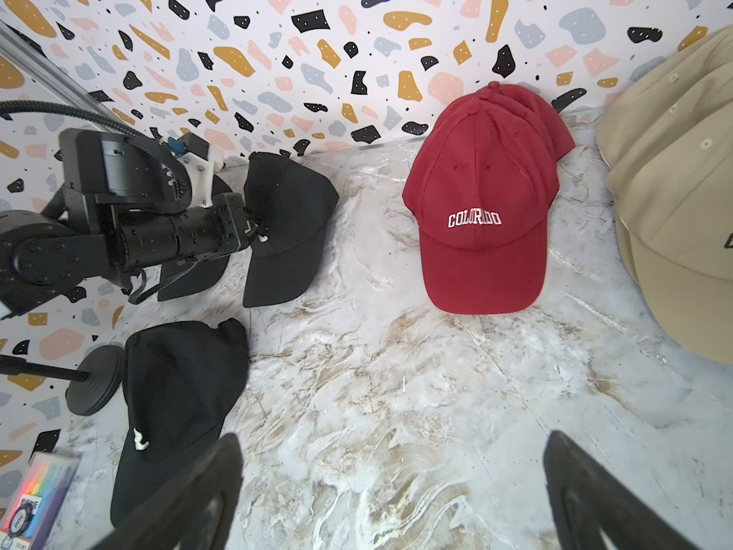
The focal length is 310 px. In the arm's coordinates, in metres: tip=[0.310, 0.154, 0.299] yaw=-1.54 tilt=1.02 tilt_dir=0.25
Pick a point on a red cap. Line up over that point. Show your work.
Red cap: pixel (481, 188)
Spot straight below the gripper: (482, 460)
Offset right in the image ≈ 0.042 m
Offset up in the image ≈ 0.265 m
Image right, in the arm's axes = (cos(yaw), sin(yaw)) = (cos(-1.54), sin(-1.54)) = (0.031, -1.000)
Image up, in the arm's axes = (-sin(yaw), cos(yaw)) = (1.000, 0.031)
Move = offset right * image right + offset up * image up = 0.042 * (0.031, -1.000) + 0.265 * (1.000, 0.031) = (0.266, -0.034) m
Target = tip + move = (0.310, 0.154) + (0.266, -0.034) = (0.576, 0.120) m
Length of the move = sqrt(0.266^2 + (-0.034)^2) = 0.268 m
Lined up to begin with (within 0.02 m)? 0.268 >= 0.02, so no
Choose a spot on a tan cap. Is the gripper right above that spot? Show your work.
Tan cap: pixel (728, 211)
Spot straight below the gripper: (482, 460)
Offset right in the image ≈ 0.258 m
Offset up in the image ≈ 0.191 m
Image right, in the arm's axes = (cos(yaw), sin(yaw)) = (cos(-1.54), sin(-1.54)) = (0.031, -1.000)
Image up, in the arm's axes = (-sin(yaw), cos(yaw)) = (1.000, 0.031)
Move = offset right * image right + offset up * image up = 0.258 * (0.031, -1.000) + 0.191 * (1.000, 0.031) = (0.199, -0.252) m
Target = tip + move = (0.310, 0.154) + (0.199, -0.252) = (0.509, -0.098) m
Length of the move = sqrt(0.199^2 + (-0.252)^2) = 0.321 m
Lined up (within 0.02 m)? 0.321 >= 0.02, so no
